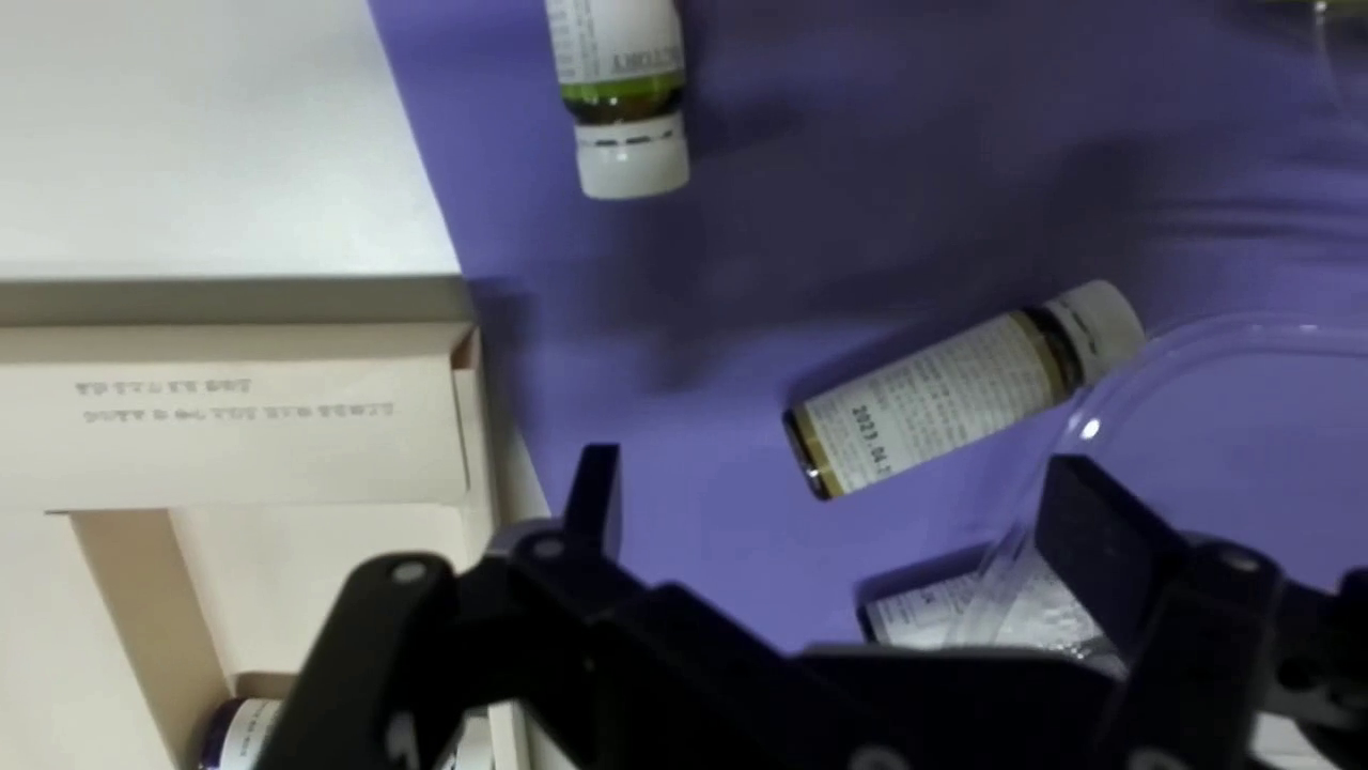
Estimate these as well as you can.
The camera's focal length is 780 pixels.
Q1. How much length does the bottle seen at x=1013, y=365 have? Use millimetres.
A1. 79 mm

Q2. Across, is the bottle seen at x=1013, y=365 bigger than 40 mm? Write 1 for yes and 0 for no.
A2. 0

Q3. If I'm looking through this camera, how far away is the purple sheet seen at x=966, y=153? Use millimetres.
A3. 172 mm

